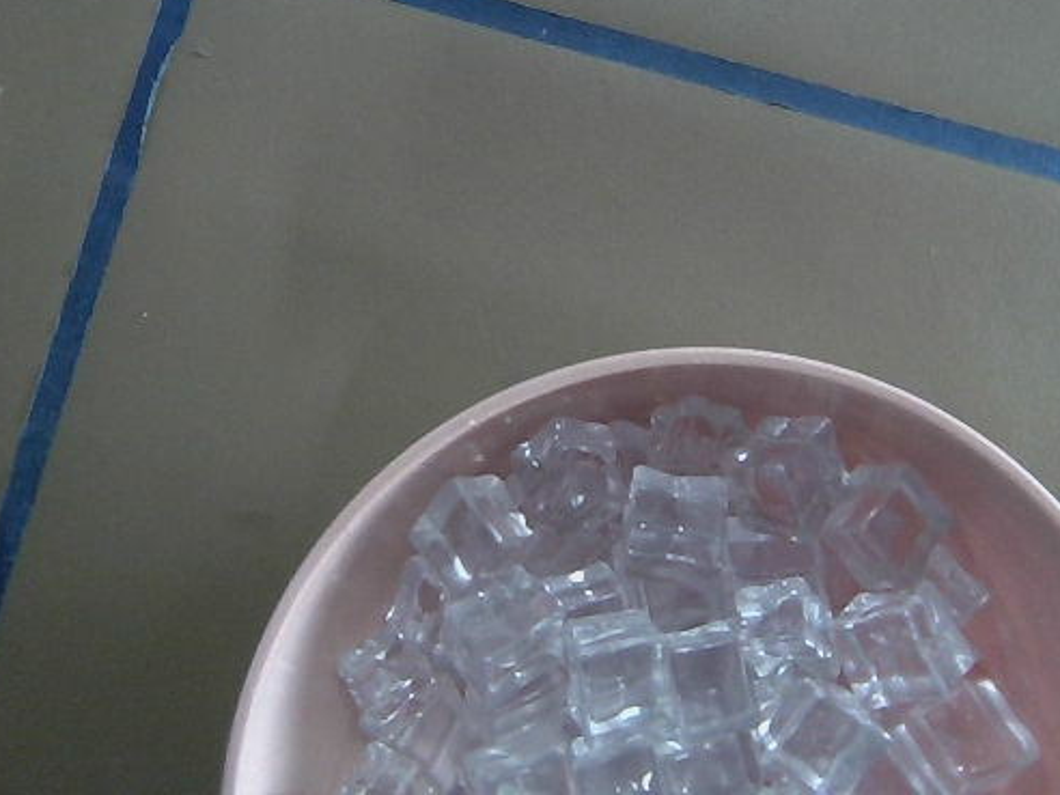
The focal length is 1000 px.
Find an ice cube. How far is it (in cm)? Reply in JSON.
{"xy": [882, 531], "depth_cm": 24.9}
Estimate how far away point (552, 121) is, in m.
0.314
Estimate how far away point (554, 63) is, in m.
0.315
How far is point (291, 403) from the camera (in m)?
0.309
